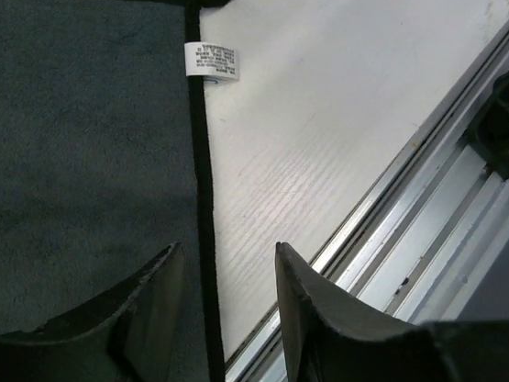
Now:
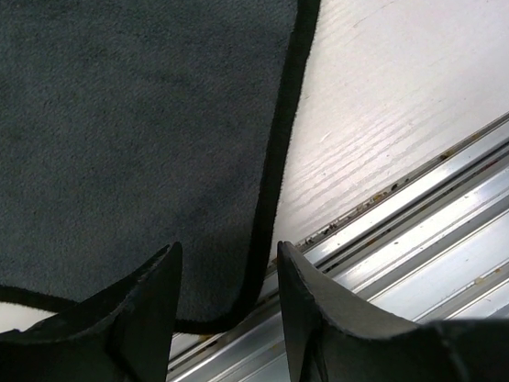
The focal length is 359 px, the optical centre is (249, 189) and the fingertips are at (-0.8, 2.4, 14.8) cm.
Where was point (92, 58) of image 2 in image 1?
[48, 253]
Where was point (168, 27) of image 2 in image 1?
[103, 213]
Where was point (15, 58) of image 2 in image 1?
out of view
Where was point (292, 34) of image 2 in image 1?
[197, 196]
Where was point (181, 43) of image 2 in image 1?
[116, 223]
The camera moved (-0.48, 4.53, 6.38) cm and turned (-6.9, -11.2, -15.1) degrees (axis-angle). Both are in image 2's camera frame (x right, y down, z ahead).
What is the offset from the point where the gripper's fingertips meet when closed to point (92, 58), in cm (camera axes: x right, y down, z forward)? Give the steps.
Same point in image 1: (48, 253)
Lens distortion: small
Corrected for the turn = (48, 253) rotated by (6.9, 11.2, 15.1) degrees = (129, 165)
Parallax in y = 165 - 58 = 107 px
Pixels from centre = 165 - 189 = -24 px
Depth = (focal length * move down - pixels from centre * move ahead) / parallax = (359 * 4.53 - (-24) * 6.38) / 107 = (1626.27 - (-153.12)) / 107 = 1779.39 / 107 = 16.6 cm
Right of the camera = (x - centre x) * depth / focal length = (92 - 249) * 16.6 / 359 = -7.3 cm
Down from the camera = (y - centre y) * depth / focal length = (58 - 189) * 16.6 / 359 = -6.1 cm
From the fingertips = (right, down, depth) - fingertips = (-7.3, -6.1, 16.6) - (-0.8, 2.4, 14.8) = (-6.5, -8.5, 1.8) cm
Between the fingers? no
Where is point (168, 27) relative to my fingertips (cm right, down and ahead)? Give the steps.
Same point in image 1: (103, 213)
Lens distortion: small
Corrected for the turn = (103, 213) rotated by (6.9, 11.2, 15.1) degrees = (183, 142)
Parallax in y = 142 - 27 = 115 px
Pixels from centre = 142 - 189 = -47 px
Depth = (focal length * move down - pixels from centre * move ahead) / parallax = (359 * 4.53 - (-47) * 6.38) / 115 = (1626.27 - (-299.86)) / 115 = 1926.13 / 115 = 16.7 cm
Right of the camera ≈ -3.9 cm
Down from the camera ≈ -7.7 cm
From the fingertips = (right, down, depth) - fingertips = (-3.9, -7.7, 16.7) - (-0.8, 2.4, 14.8) = (-3.1, -10.1, 1.9) cm
Between the fingers? no
